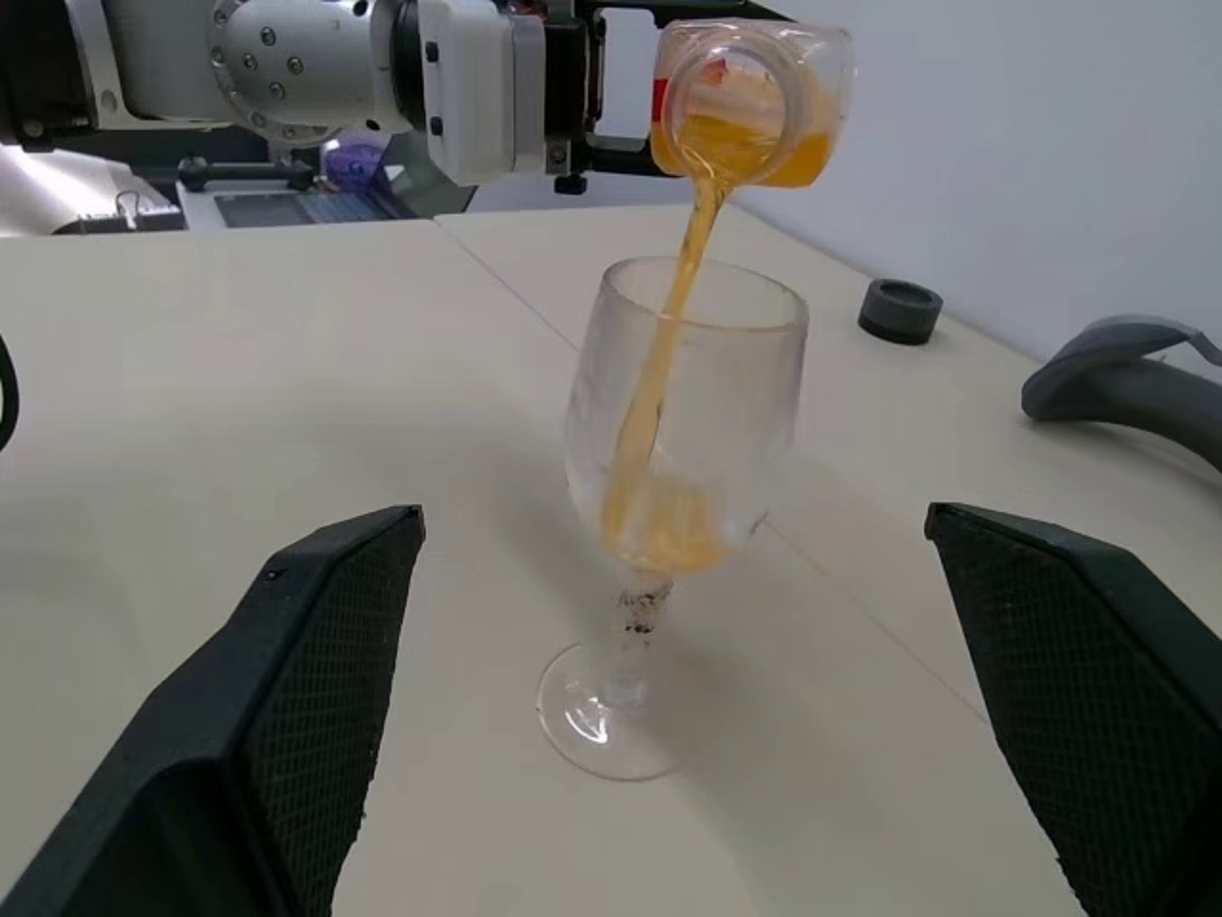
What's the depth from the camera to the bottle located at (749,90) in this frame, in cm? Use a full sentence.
Along the camera's viewing axis, the bottle located at (749,90) is 21 centimeters out.
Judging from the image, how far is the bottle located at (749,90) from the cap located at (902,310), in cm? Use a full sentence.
The real-world distance between the bottle located at (749,90) and the cap located at (902,310) is approximately 46 centimeters.
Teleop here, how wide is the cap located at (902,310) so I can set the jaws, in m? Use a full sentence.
The span of the cap located at (902,310) from edge to edge is 0.06 meters.
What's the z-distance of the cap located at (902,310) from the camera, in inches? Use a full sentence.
The camera is separated from the cap located at (902,310) by 24 inches.
